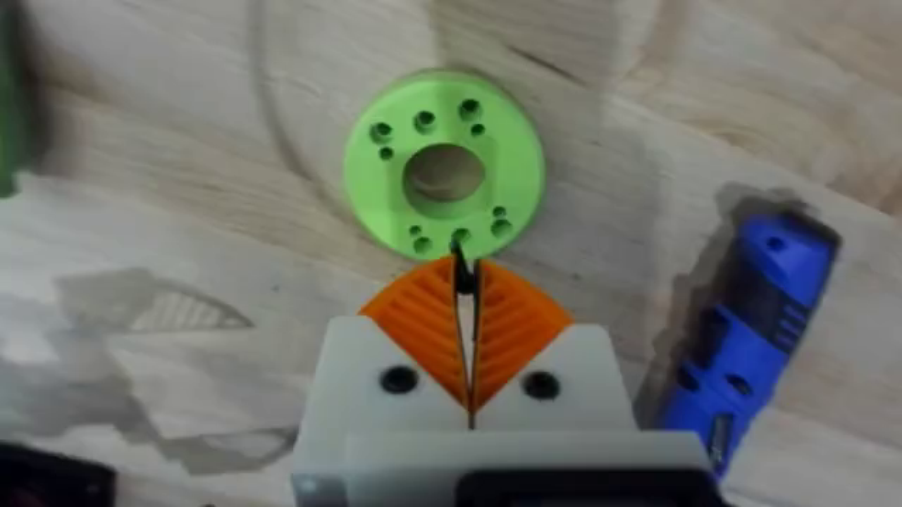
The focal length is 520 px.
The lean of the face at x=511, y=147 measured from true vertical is 89°.
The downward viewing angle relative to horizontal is 55°.
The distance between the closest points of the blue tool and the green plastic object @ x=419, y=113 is 9.5 cm.
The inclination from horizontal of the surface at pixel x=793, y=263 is 6°.
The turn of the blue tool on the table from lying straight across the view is 85°.
